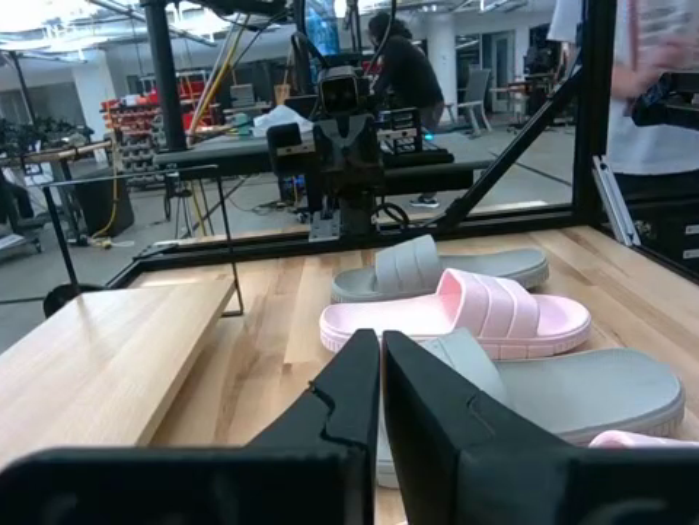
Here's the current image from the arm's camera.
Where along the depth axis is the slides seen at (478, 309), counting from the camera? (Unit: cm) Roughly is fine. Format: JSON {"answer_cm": 47}
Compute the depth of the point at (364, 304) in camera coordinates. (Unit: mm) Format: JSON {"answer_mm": 563}
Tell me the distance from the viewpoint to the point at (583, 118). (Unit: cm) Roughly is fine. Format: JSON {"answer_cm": 72}
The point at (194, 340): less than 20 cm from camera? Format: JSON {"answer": false}
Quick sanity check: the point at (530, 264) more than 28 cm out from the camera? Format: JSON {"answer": true}
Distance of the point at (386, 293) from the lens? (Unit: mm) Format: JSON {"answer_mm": 601}
